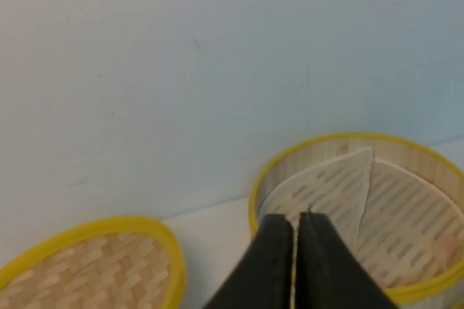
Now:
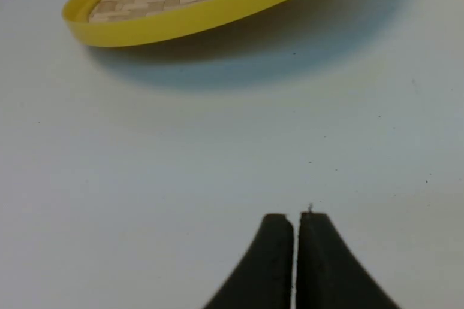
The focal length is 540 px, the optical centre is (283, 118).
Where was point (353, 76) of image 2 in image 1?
out of view
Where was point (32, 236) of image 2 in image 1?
out of view
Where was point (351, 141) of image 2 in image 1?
out of view
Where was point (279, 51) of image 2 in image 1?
out of view
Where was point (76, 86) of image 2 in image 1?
out of view
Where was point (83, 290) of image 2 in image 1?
out of view
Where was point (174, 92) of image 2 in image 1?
out of view
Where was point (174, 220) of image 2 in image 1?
out of view
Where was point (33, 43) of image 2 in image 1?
out of view
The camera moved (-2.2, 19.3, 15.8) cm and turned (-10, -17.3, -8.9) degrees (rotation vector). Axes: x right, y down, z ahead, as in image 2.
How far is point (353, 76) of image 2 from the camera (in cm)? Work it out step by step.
In image 1: out of view, so can't triangulate
Depth by eye: about 37.3 cm
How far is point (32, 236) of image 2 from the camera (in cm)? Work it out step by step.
In image 1: out of view, so can't triangulate
Depth by eye: about 29.6 cm
